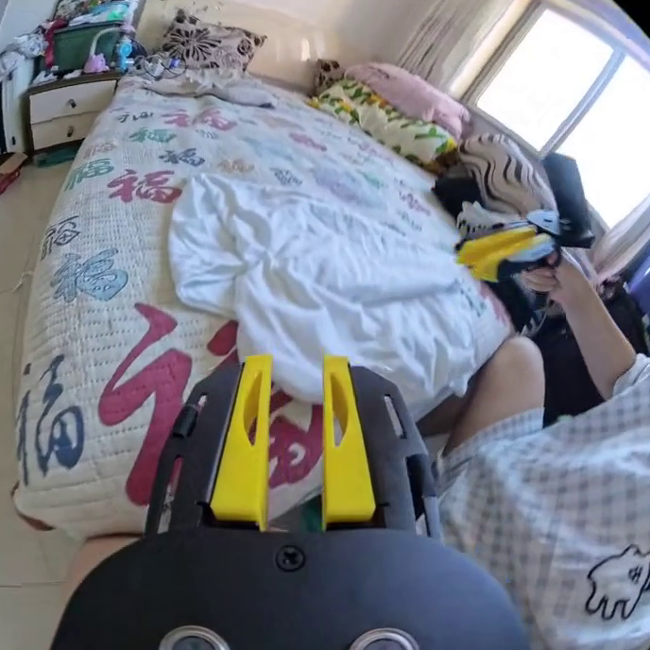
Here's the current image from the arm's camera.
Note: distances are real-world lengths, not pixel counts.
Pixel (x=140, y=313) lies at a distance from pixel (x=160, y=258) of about 7.9 centimetres.
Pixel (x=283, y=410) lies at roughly 20.7 centimetres from the camera.
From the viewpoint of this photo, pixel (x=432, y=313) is 40.5 centimetres away.
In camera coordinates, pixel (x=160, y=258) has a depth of 24.0 centimetres.
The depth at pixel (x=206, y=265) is 26.0 centimetres.
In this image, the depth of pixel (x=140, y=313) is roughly 19.1 centimetres.
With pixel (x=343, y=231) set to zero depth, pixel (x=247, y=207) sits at -7.4 centimetres.
